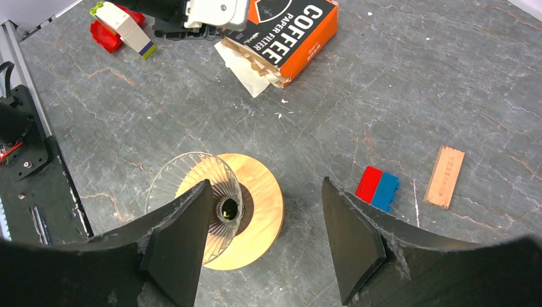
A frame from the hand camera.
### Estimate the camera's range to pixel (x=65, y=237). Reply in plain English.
In this image, the depth of pixel (x=65, y=237) is roughly 419 mm.

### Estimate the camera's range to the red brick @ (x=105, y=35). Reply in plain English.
In this image, the depth of the red brick @ (x=105, y=35) is roughly 509 mm.

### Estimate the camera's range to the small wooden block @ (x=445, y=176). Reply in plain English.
In this image, the depth of the small wooden block @ (x=445, y=176) is roughly 330 mm.

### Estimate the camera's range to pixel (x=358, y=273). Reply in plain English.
In this image, the depth of pixel (x=358, y=273) is roughly 90 mm.

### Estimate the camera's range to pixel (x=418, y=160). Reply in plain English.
In this image, the depth of pixel (x=418, y=160) is roughly 356 mm.

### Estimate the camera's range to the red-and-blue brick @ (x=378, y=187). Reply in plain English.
In this image, the depth of the red-and-blue brick @ (x=378, y=187) is roughly 325 mm.

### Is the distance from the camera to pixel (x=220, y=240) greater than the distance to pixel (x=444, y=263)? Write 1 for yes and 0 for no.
1

